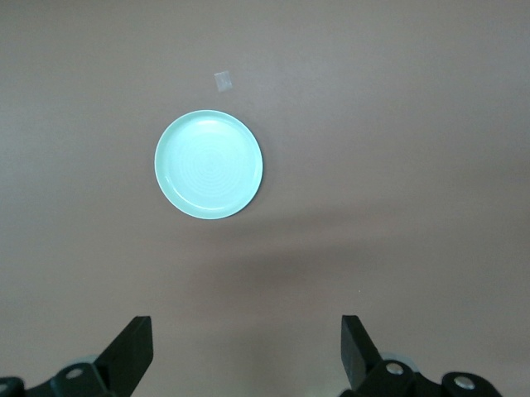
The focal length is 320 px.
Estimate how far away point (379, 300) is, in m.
0.587
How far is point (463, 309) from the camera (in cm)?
58.2
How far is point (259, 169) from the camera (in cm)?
54.3
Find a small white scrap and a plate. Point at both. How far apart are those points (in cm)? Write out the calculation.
Small white scrap: pixel (224, 80), depth ~ 53.1 cm
Plate: pixel (209, 160), depth ~ 55.4 cm
Gap in the image plane ~ 13.4 cm
Depth gap = 55.4 - 53.1 = 2.3 cm
Distance = sqrt(gap in the image plane**2 + depth gap**2) = sqrt(13.4**2 + 2.3**2) = 13.6 cm
